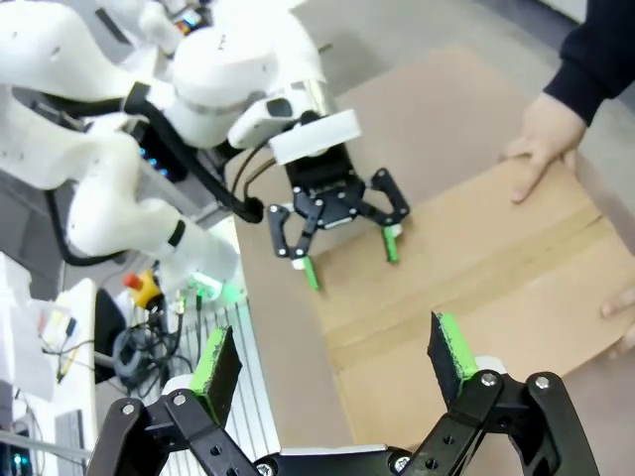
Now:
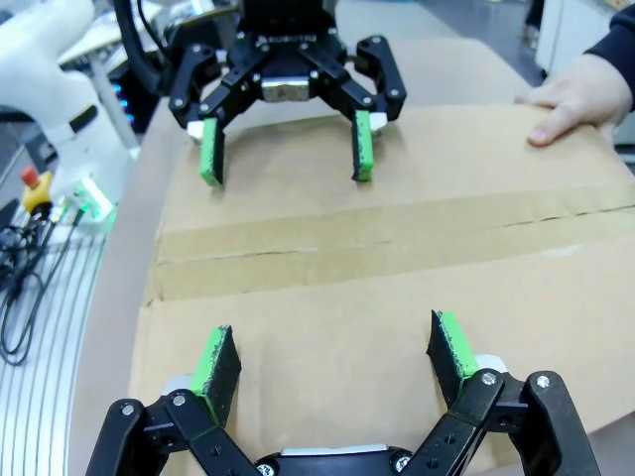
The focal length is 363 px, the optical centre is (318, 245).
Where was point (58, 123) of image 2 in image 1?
[158, 246]
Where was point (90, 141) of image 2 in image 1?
[187, 246]
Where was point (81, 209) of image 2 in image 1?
[198, 295]
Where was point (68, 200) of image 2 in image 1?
[184, 292]
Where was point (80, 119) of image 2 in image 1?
[175, 235]
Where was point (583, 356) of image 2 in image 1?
[551, 341]
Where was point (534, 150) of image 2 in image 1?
[515, 205]
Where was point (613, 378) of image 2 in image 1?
[570, 349]
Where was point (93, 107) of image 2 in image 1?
[180, 222]
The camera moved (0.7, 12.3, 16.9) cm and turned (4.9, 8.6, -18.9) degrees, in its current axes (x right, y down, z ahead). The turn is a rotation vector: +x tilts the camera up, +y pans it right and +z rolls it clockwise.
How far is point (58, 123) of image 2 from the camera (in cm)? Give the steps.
Same point in image 1: (158, 246)
Lens distortion: too large to triangulate
Depth: about 42.8 cm
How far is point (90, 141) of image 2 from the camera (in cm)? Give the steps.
Same point in image 1: (187, 246)
Lens distortion: too large to triangulate
Depth: about 48.1 cm
